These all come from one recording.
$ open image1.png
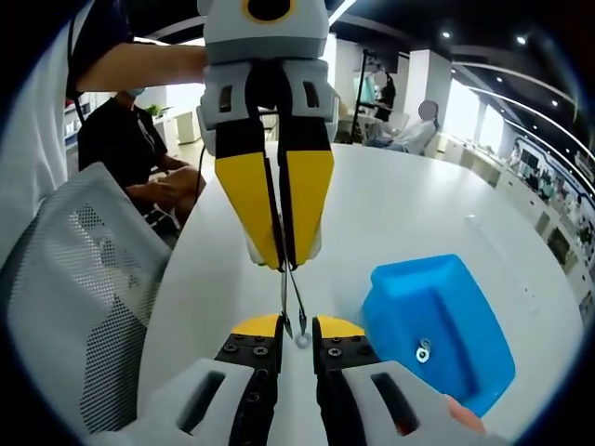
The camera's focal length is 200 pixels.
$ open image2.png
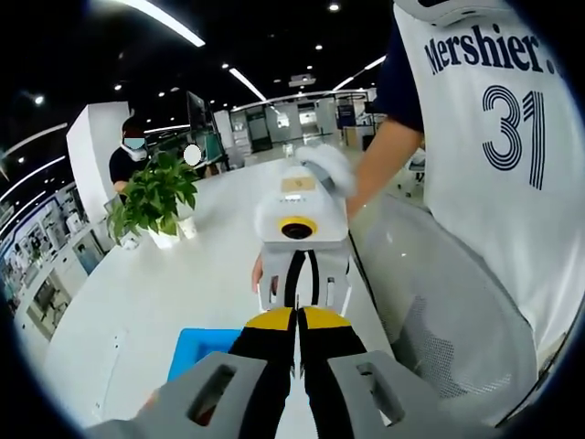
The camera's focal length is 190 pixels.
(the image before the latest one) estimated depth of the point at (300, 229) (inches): 3.0
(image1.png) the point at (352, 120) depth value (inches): 72.5
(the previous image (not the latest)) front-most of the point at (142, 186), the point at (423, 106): point at (142, 186)
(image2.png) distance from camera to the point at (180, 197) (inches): 21.8
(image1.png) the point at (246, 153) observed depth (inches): 3.0
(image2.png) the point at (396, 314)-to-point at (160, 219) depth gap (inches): 9.9
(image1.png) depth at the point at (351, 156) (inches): 21.8
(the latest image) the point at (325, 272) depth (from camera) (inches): 6.6
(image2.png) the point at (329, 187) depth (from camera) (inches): 5.8
